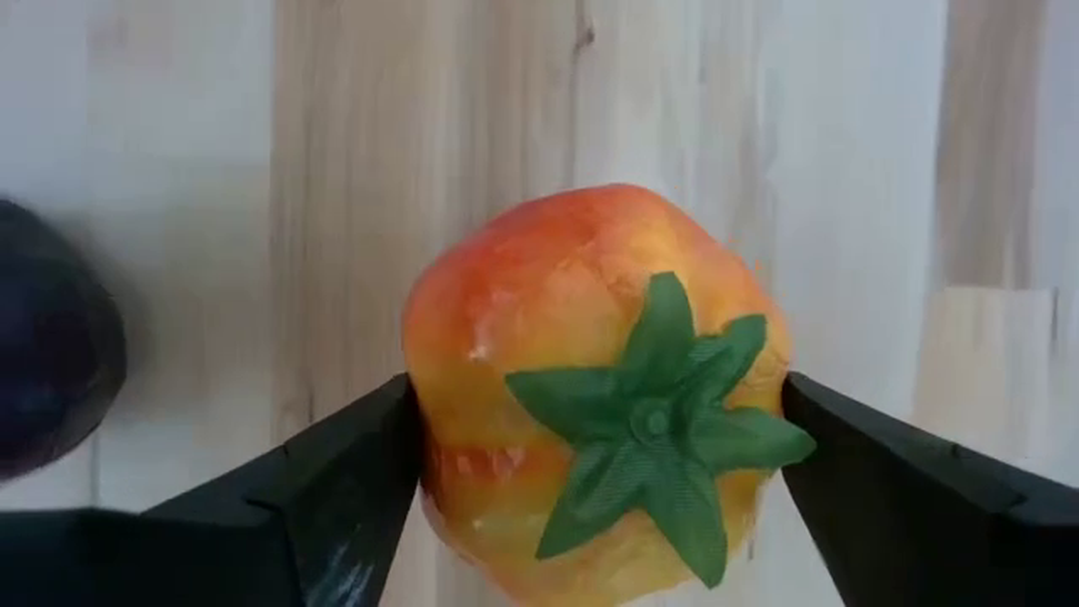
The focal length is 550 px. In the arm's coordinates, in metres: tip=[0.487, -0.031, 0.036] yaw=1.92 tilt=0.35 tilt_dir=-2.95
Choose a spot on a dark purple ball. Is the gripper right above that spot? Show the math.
Dark purple ball: pixel (61, 326)
Where the gripper would land: (599, 402)
Gap right in the picture ≈ -0.103 m
Gap up in the picture ≈ 0.014 m
Picture right, in the arm's axes = (cos(yaw), sin(yaw)) = (cos(1.92), sin(1.92)) = (-0.342, 0.940)
Picture up, in the arm's axes = (-sin(yaw), cos(yaw)) = (-0.940, -0.342)
Move = gap right × picture right + gap up × picture up = -0.103 × (-0.342, 0.940) + 0.014 × (-0.940, -0.342) = (0.022, -0.102) m
Goal = tip + move = (0.487, -0.031) + (0.022, -0.102) = (0.509, -0.133) m
Length of the move = √(0.022² + (-0.102)²) = 0.104 m
Lined up (within 0.02 m)? 0.104 ≥ 0.02, so no
